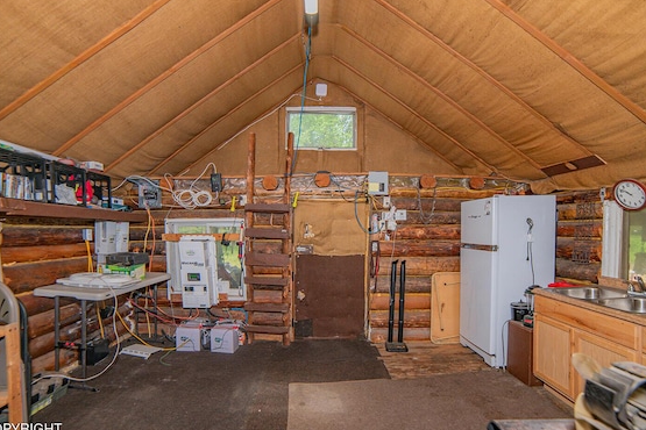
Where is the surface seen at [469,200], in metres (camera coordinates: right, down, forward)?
(2.07, -0.21, 4.96)

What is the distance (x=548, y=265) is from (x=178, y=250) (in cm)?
472

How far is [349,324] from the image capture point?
500cm

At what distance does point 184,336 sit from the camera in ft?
14.6

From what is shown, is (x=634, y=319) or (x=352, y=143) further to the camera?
(x=352, y=143)

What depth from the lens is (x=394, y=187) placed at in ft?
16.2

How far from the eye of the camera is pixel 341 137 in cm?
536

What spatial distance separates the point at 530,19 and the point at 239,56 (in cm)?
258

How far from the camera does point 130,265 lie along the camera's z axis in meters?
4.00

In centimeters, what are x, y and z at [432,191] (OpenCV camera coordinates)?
(156, -35, 497)

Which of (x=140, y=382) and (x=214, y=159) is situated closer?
(x=140, y=382)

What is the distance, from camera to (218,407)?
125 inches

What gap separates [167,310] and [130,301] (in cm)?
51

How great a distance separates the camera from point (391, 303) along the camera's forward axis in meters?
4.78

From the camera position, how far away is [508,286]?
4031 mm

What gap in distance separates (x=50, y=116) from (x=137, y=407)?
2.66 meters

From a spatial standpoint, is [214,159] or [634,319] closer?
[634,319]

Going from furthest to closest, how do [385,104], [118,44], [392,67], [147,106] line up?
[385,104], [392,67], [147,106], [118,44]

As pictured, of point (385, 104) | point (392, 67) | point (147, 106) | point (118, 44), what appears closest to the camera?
point (118, 44)

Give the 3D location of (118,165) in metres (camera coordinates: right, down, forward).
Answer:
(-2.52, -0.61, 4.09)

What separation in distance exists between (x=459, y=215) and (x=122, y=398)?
4637 mm

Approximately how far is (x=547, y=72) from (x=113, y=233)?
16.6 ft

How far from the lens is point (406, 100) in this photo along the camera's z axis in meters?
4.37
